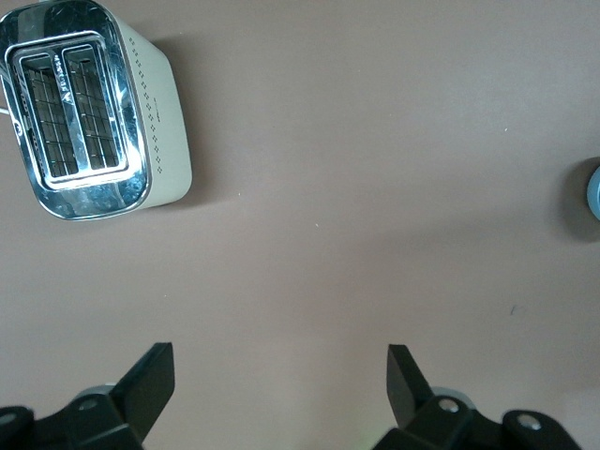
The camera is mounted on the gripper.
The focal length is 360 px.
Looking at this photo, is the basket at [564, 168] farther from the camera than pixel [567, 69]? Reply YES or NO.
I don't see the basket anywhere in the frame.

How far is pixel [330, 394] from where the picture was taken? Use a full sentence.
Seen from the camera, pixel [330, 394] lies at a depth of 0.67 m.

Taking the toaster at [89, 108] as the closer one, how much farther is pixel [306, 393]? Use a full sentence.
Depth-wise, pixel [306, 393] exceeds the toaster at [89, 108] by 0.22 m.

